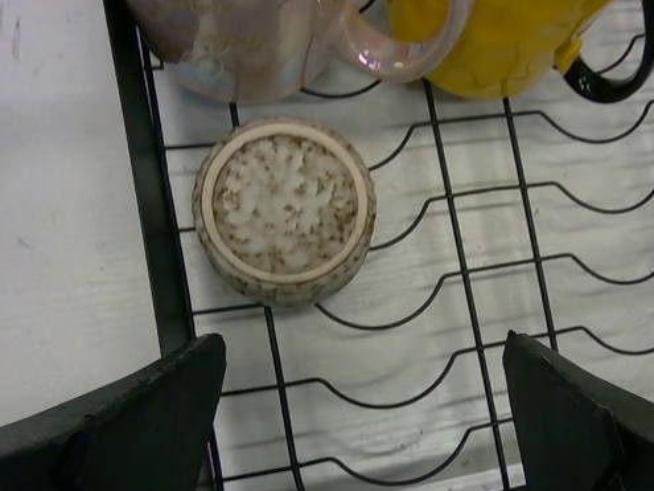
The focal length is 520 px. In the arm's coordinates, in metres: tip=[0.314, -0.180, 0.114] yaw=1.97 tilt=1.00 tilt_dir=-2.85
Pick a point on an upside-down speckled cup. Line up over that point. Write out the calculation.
Upside-down speckled cup: at (283, 211)
Spot straight below the gripper: (335, 371)
Error right in the image: about -0.025 m
Error up in the image: about 0.057 m
Image right, in the arm's axes = (cos(yaw), sin(yaw)) = (cos(1.97), sin(1.97)) = (-0.389, 0.921)
Image up, in the arm's axes = (-sin(yaw), cos(yaw)) = (-0.921, -0.389)
Move = error right * image right + error up * image up = -0.025 * (-0.389, 0.921) + 0.057 * (-0.921, -0.389) = (-0.043, -0.045) m
Target = tip + move = (0.314, -0.180) + (-0.043, -0.045) = (0.271, -0.225) m
Length of the move = sqrt((-0.043)^2 + (-0.045)^2) = 0.062 m
Already lined up (within 0.02 m)? 0.062 >= 0.02, so no
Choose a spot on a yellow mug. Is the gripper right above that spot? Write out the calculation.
Yellow mug: at (525, 19)
Spot straight below the gripper: (335, 371)
Error right in the image: about 0.057 m
Error up in the image: about 0.122 m
Image right, in the arm's axes = (cos(yaw), sin(yaw)) = (cos(1.97), sin(1.97)) = (-0.389, 0.921)
Image up, in the arm's axes = (-sin(yaw), cos(yaw)) = (-0.921, -0.389)
Move = error right * image right + error up * image up = 0.057 * (-0.389, 0.921) + 0.122 * (-0.921, -0.389) = (-0.135, 0.005) m
Target = tip + move = (0.314, -0.180) + (-0.135, 0.005) = (0.179, -0.175) m
Length of the move = sqrt((-0.135)^2 + 0.005^2) = 0.135 m
Lined up (within 0.02 m)? 0.135 >= 0.02, so no
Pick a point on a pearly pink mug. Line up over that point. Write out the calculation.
Pearly pink mug: at (249, 27)
Spot straight below the gripper: (335, 371)
Error right in the image: about -0.038 m
Error up in the image: about 0.116 m
Image right, in the arm's axes = (cos(yaw), sin(yaw)) = (cos(1.97), sin(1.97)) = (-0.389, 0.921)
Image up, in the arm's axes = (-sin(yaw), cos(yaw)) = (-0.921, -0.389)
Move = error right * image right + error up * image up = -0.038 * (-0.389, 0.921) + 0.116 * (-0.921, -0.389) = (-0.092, -0.080) m
Target = tip + move = (0.314, -0.180) + (-0.092, -0.080) = (0.222, -0.260) m
Length of the move = sqrt((-0.092)^2 + (-0.080)^2) = 0.122 m
Already lined up (within 0.02 m)? 0.122 >= 0.02, so no
